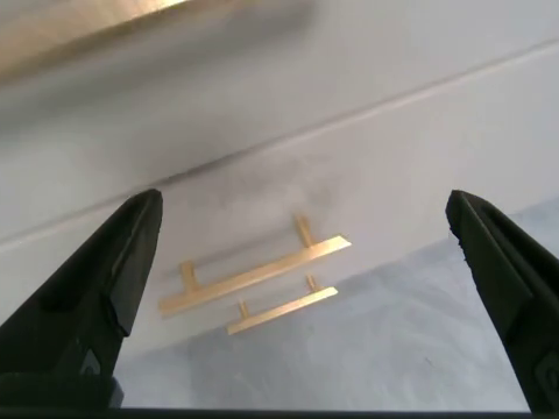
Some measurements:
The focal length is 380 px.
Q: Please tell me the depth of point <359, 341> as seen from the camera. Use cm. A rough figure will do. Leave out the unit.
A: 70
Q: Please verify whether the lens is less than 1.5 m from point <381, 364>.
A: Yes
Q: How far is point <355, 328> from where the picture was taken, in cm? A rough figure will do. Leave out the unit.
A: 71
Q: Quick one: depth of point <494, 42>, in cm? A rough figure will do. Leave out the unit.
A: 21
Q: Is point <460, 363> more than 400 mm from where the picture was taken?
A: Yes
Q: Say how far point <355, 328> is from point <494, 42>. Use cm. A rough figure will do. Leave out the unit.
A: 59
